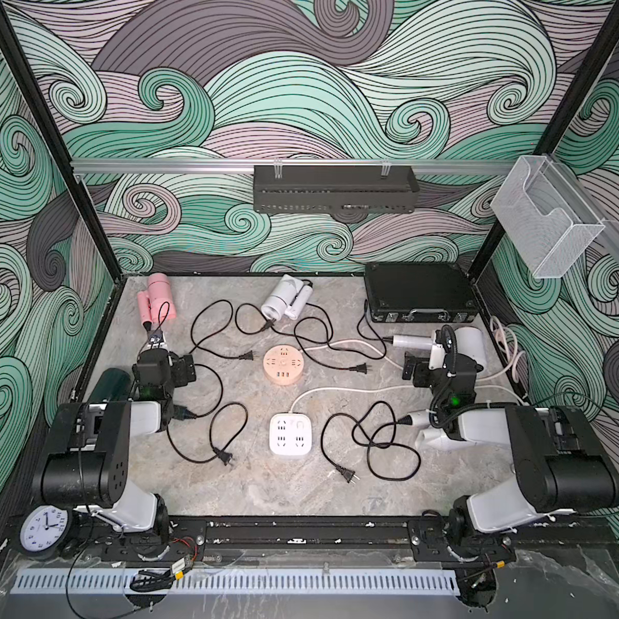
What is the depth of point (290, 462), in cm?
85.3
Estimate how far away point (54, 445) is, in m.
0.469
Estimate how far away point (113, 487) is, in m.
0.459
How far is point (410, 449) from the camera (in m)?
0.868
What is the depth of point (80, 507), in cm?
45.5
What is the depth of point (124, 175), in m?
1.014
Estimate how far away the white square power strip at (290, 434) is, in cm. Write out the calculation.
Actual size ~ 10.1 cm
Edge pixels: (269, 434), (312, 434)
Size in the image = 312 - 269 = 43 px
Focal length ~ 370 px
Distance from the camera = focal length * actual size / size in the image = 370 * 10.1 / 43 = 86.9 cm
